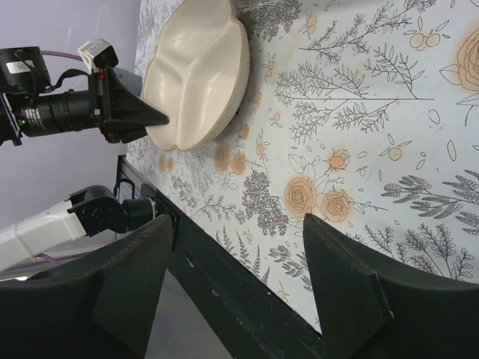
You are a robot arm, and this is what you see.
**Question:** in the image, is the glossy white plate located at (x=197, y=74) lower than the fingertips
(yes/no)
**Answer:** no

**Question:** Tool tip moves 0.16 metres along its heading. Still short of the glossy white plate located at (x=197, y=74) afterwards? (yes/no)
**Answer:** yes

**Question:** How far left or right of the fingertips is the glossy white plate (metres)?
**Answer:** left 0.057 metres

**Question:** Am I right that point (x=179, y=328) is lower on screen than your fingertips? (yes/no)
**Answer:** yes

